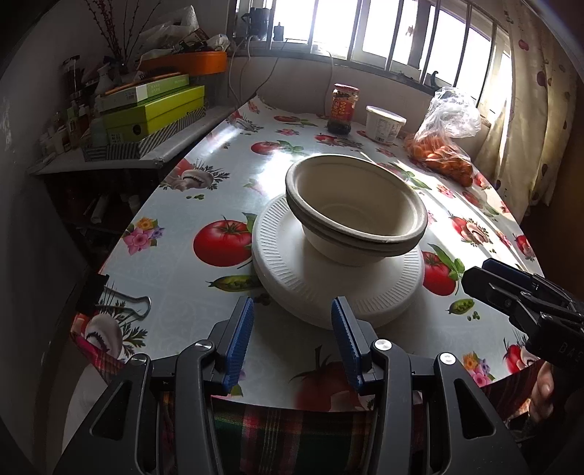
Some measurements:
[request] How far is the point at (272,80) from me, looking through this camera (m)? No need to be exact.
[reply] That's 0.62m.
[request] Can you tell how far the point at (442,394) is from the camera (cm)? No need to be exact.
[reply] 5cm.
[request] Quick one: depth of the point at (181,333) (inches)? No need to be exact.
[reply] 6in, roughly.
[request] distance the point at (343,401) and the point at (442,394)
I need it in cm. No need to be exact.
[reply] 11cm or so.
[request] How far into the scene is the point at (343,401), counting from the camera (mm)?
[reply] 131mm, roughly.
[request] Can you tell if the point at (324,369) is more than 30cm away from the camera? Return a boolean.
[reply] False
